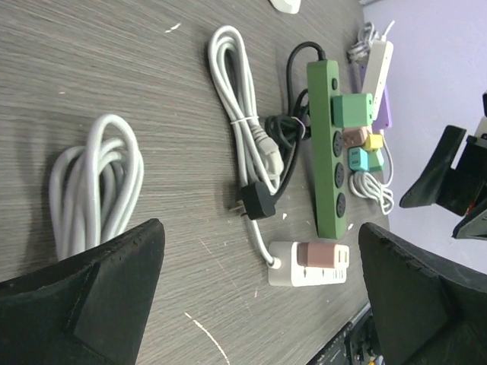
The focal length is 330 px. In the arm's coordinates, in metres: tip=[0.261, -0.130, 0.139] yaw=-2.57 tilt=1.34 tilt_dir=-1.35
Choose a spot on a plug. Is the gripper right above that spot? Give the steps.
Plug: at (257, 199)
Going straight down, the gripper lands at: (105, 241)
Offset right in the picture ≈ 0.118 m
Offset up in the picture ≈ 0.047 m
Picture right, in the arm's axes = (cos(yaw), sin(yaw)) = (cos(-2.57), sin(-2.57)) = (-0.841, -0.541)
Picture up, in the arm's axes = (-sin(yaw), cos(yaw)) = (0.541, -0.841)
Move = offset right × picture right + offset up × picture up = 0.118 × (-0.841, -0.541) + 0.047 × (0.541, -0.841) = (-0.074, -0.103) m
Target = tip + move = (0.261, -0.130) + (-0.074, -0.103) = (0.187, -0.233) m
Distance to move = √((-0.074)² + (-0.103)²) = 0.127 m
Lined up (within 0.02 m)? 0.127 ≥ 0.02, so no
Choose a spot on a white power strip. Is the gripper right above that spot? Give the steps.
White power strip: at (293, 275)
Going straight down, the gripper lands at: (105, 241)
Offset right in the picture ≈ 0.200 m
Offset up in the picture ≈ -0.019 m
Picture right, in the arm's axes = (cos(yaw), sin(yaw)) = (cos(-2.57), sin(-2.57)) = (-0.841, -0.541)
Picture up, in the arm's axes = (-sin(yaw), cos(yaw)) = (0.541, -0.841)
Move = offset right × picture right + offset up × picture up = 0.200 × (-0.841, -0.541) + (-0.019) × (0.541, -0.841) = (-0.178, -0.092) m
Target = tip + move = (0.261, -0.130) + (-0.178, -0.092) = (0.083, -0.222) m
Distance to move = √((-0.178)² + (-0.092)²) = 0.200 m
Lined up (within 0.02 m)? 0.200 ≥ 0.02, so no
